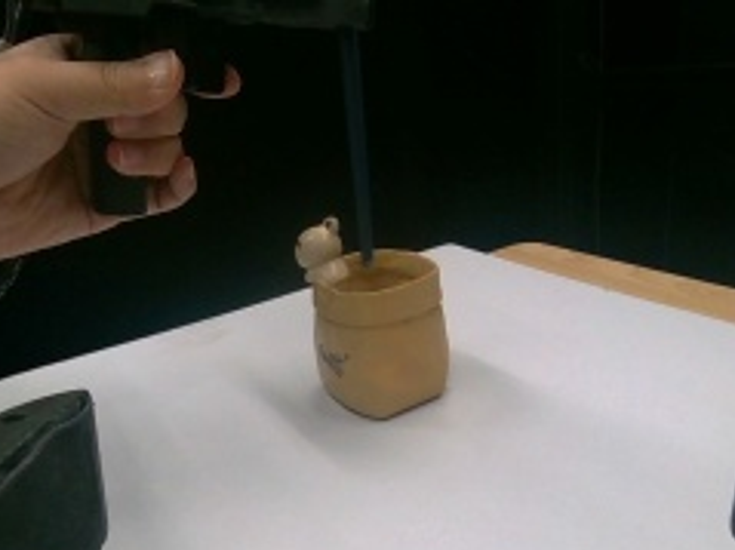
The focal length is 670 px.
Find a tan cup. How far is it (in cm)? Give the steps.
Location: (382, 327)
Edges: (315, 341), (443, 326)
Size in the image = √((443 − 315)² + (341 − 326)²) = 129 px
Real size ≈ 7.3 cm
Depth = focal length × real size / size in the image = 670 × 7.3 / 129 = 37.9 cm
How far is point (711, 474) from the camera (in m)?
0.301
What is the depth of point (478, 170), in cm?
131.8
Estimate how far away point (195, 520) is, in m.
0.317
